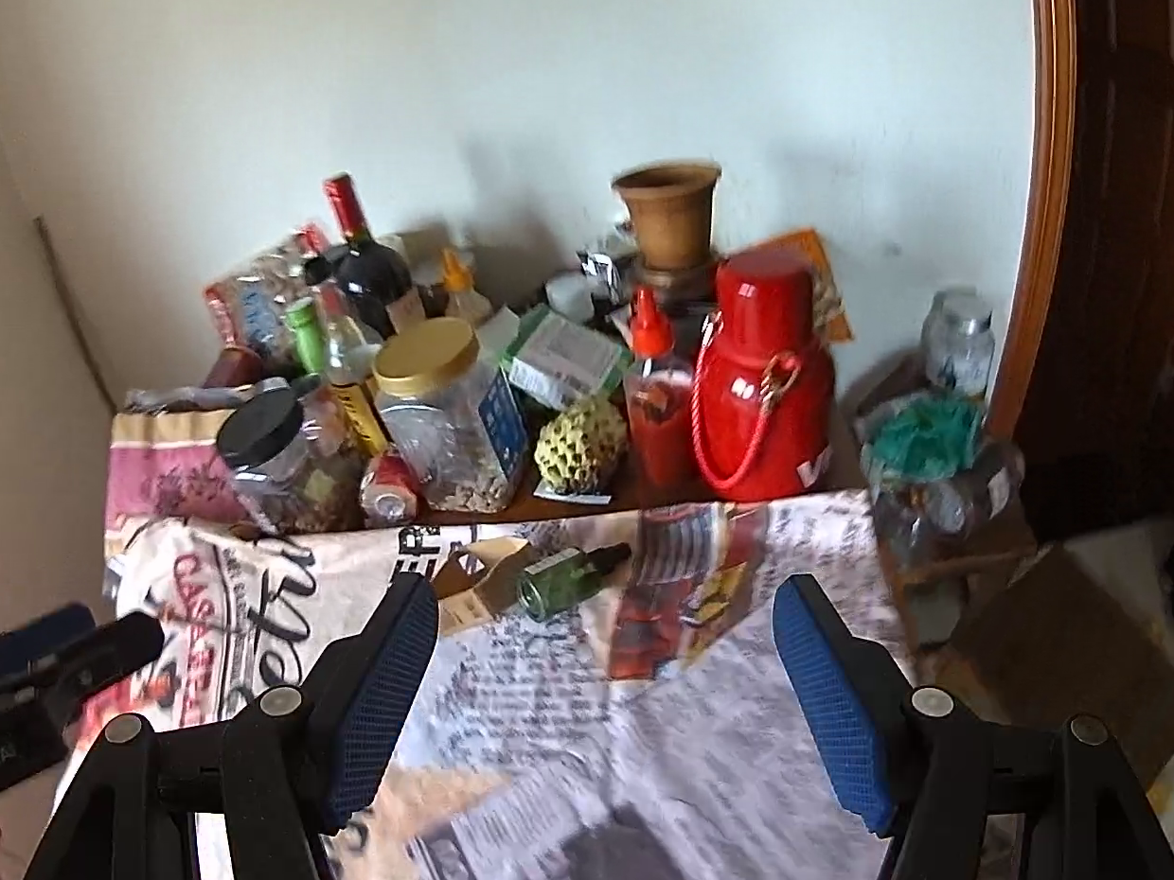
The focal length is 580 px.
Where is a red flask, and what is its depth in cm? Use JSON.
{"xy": [761, 404], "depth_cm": 38.0}
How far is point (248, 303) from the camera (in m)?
0.695
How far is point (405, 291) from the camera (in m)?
0.542
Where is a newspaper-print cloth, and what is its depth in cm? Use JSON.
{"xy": [604, 839], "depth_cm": 28.8}
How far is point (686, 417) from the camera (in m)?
0.470
